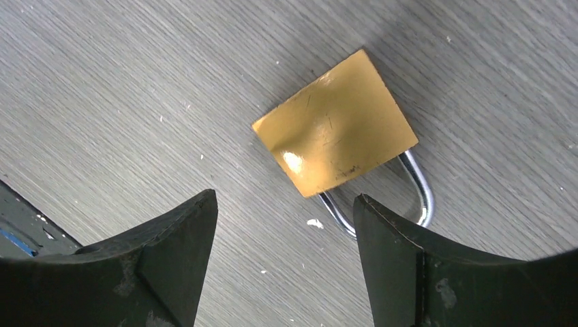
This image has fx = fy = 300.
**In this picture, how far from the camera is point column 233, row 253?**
8.5 in

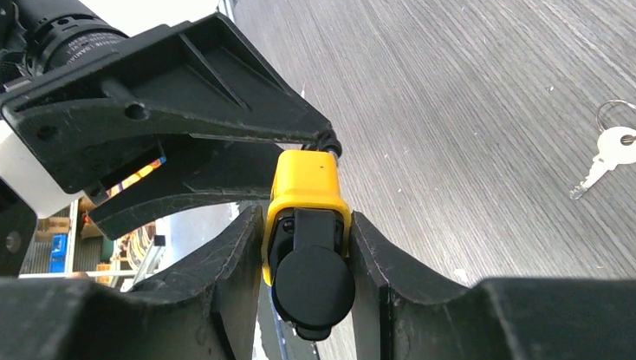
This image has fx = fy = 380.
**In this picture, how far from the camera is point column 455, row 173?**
10.7 in

